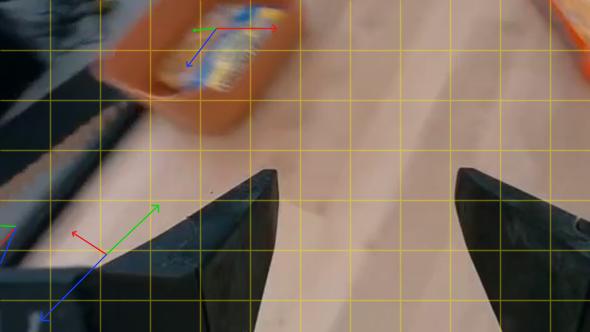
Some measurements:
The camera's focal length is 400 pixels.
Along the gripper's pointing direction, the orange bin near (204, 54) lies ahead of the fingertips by 331 mm.
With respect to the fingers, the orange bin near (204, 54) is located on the left.
